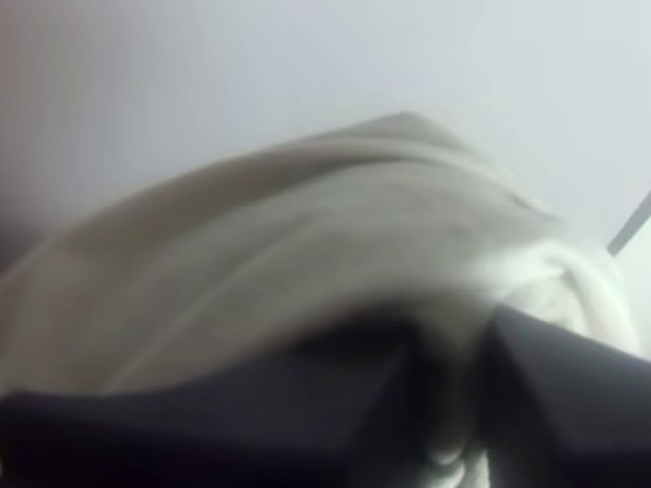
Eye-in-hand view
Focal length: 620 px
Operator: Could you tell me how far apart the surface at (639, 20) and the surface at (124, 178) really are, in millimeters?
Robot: Roughly 452 mm
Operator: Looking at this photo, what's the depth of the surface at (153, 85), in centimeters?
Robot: Roughly 46.1 cm
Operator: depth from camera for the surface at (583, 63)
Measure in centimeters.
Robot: Roughly 43.5 cm
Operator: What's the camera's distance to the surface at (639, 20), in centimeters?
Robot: Roughly 40.3 cm
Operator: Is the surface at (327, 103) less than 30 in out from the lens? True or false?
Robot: True
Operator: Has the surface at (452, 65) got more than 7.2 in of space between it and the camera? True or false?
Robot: True
